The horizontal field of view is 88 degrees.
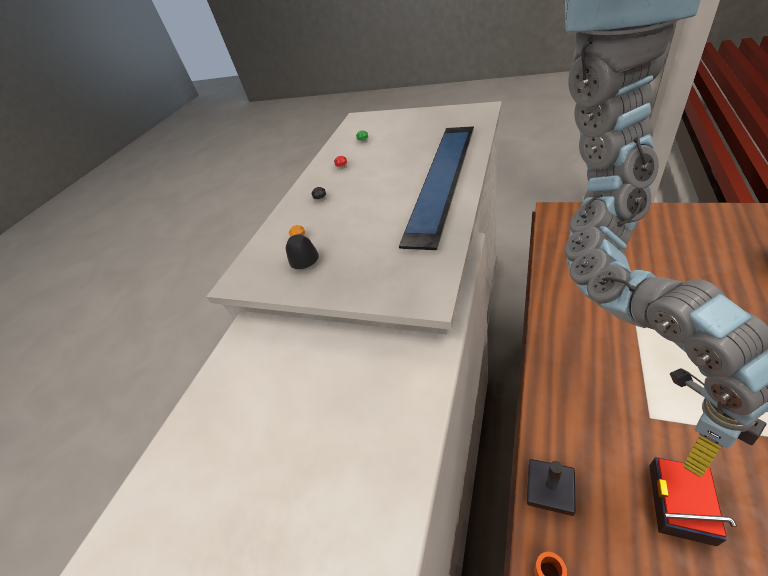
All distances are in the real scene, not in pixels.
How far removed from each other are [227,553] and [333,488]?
0.238m

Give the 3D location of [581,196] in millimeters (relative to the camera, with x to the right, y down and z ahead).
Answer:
(1409, -653, 2854)

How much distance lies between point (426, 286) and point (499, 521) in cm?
106.3

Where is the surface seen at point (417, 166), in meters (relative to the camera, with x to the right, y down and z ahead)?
(0.133, -0.483, 1.591)

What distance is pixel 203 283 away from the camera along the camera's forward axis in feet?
9.808

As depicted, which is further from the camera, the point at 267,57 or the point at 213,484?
the point at 267,57

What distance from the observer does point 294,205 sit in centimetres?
156.2

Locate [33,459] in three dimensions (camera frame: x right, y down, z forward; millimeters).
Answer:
(-1904, 931, 2173)

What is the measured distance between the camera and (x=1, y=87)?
13.781 feet

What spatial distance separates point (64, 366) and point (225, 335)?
7.122ft

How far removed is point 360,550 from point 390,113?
1865 mm

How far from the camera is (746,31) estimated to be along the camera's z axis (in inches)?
149.15

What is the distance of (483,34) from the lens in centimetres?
441.4

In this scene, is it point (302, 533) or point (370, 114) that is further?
point (370, 114)

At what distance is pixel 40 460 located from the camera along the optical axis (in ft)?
7.086

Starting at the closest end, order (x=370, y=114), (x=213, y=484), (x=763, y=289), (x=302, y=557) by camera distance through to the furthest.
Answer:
(x=302, y=557)
(x=213, y=484)
(x=763, y=289)
(x=370, y=114)

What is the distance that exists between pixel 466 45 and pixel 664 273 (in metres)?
4.217

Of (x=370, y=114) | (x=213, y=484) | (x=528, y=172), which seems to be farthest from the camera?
(x=528, y=172)

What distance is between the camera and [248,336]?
1223mm

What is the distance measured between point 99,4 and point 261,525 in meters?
6.752

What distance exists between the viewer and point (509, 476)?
65.31 inches

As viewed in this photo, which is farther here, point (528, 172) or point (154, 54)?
point (154, 54)

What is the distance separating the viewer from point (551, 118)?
3.749m
